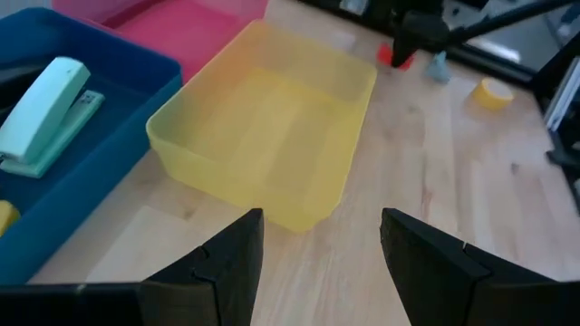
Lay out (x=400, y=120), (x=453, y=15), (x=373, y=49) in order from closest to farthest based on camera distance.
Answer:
(x=400, y=120)
(x=373, y=49)
(x=453, y=15)

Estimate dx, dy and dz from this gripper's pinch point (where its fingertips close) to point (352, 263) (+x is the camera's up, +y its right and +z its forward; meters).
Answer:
(-0.078, 0.050, 0.180)

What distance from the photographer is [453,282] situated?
0.064 meters

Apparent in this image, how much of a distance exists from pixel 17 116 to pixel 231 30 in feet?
1.075

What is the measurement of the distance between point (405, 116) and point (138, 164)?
0.376m

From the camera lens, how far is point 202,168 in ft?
0.861

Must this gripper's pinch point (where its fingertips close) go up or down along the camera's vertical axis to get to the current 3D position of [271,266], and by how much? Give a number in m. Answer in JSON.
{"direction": "down", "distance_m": 0.074}

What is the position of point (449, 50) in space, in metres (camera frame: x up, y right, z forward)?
(0.236, 0.318, 0.591)

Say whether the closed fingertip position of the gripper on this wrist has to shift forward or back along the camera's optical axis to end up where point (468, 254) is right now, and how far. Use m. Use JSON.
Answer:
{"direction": "back", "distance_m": 0.042}

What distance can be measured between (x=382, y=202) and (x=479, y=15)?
77.9 centimetres

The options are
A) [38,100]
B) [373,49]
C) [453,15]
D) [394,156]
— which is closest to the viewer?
[38,100]

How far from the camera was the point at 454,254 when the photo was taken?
0.222 feet

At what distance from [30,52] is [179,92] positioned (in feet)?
0.631

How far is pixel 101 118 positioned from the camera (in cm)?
32.8

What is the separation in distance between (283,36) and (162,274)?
401 mm

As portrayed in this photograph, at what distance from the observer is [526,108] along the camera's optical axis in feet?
1.807

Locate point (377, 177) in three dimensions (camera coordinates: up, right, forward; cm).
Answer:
(-1.5, 10.6, 36.5)

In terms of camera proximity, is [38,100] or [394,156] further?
[394,156]

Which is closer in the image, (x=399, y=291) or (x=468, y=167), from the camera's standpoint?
(x=399, y=291)

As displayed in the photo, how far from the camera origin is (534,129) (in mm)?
511

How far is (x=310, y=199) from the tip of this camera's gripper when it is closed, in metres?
0.215

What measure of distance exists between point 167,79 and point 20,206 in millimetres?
181

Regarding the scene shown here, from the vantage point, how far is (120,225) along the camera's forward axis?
10.38 inches

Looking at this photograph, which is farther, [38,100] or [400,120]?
[400,120]

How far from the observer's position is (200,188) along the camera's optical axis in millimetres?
300

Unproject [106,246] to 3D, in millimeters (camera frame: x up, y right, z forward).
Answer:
(-69, -160, 250)

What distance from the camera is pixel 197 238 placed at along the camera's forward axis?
0.272 meters
